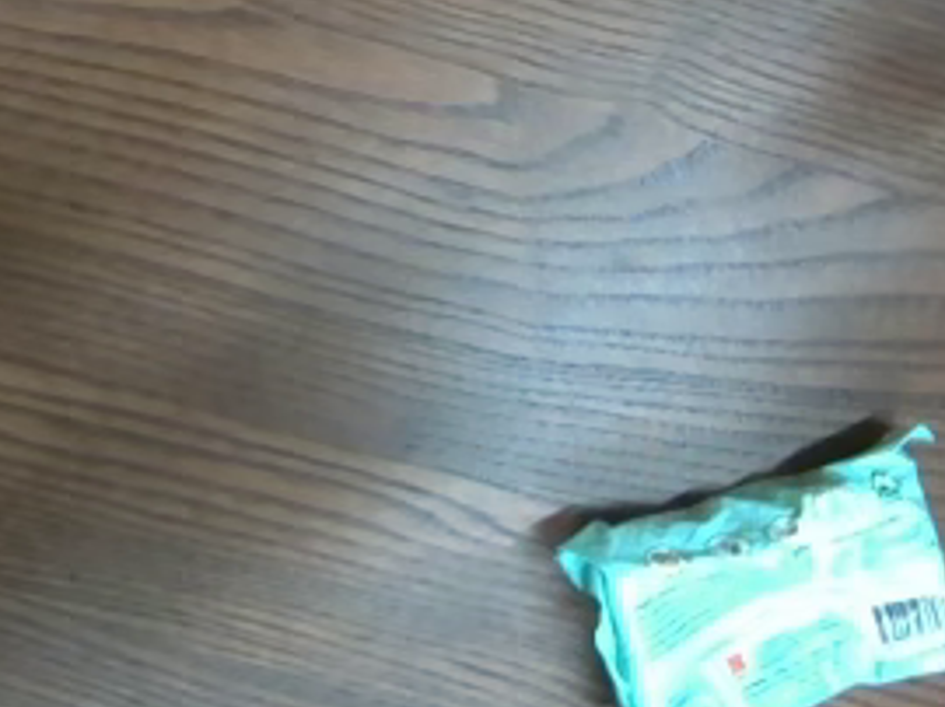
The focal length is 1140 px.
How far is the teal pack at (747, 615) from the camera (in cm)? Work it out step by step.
Physical size: about 10.7 cm
Edge pixels: (607, 658), (942, 557)
Apparent size = sqrt((942 - 607)^2 + (658 - 557)^2) = 350 px
Distance from the camera = focal length * physical size / apparent size = 1140 * 10.7 / 350 = 34.9 cm
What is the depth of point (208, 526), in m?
0.349
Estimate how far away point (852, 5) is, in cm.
36.0
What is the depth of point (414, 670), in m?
0.352
